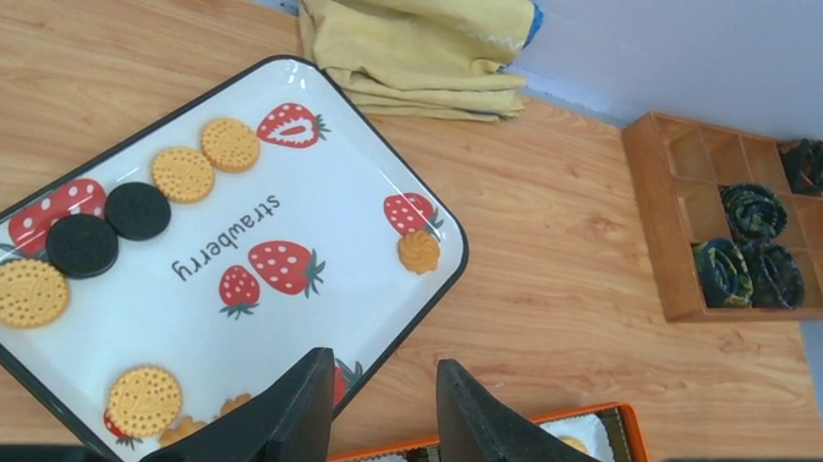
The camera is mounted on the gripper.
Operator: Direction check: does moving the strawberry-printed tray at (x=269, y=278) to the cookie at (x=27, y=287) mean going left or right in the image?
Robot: Left
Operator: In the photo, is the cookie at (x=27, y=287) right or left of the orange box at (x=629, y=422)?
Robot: Left
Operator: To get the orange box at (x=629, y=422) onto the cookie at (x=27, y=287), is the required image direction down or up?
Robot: Up
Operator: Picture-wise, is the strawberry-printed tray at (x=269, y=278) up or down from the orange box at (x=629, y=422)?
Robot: Up
